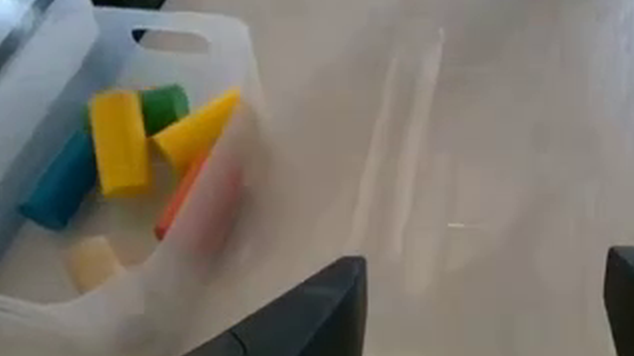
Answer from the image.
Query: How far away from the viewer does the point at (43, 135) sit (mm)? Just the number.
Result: 426
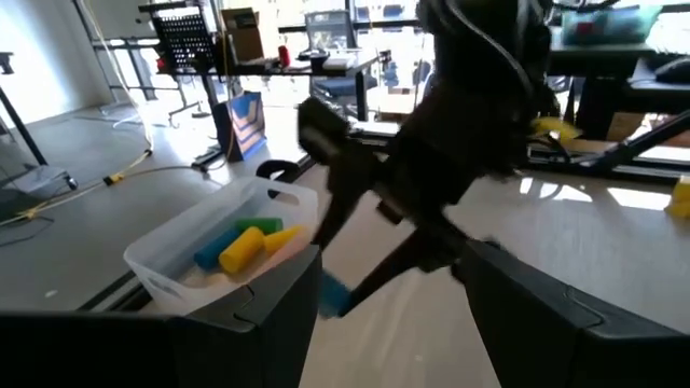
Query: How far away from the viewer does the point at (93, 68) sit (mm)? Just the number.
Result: 4429
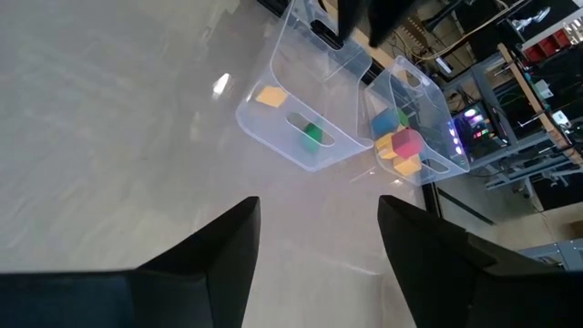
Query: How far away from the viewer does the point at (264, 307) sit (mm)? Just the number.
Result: 252
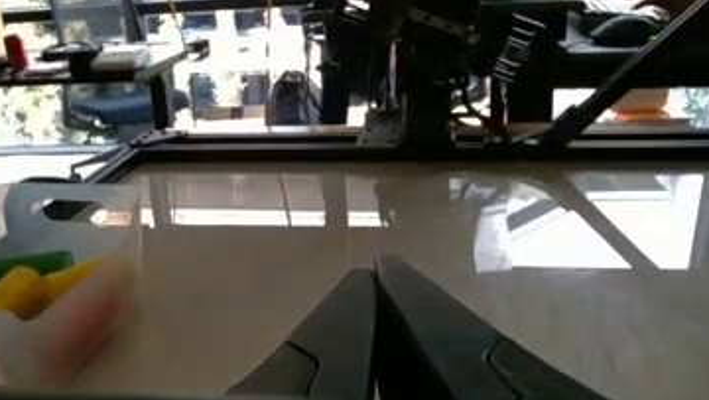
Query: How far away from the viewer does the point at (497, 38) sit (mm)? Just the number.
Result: 548
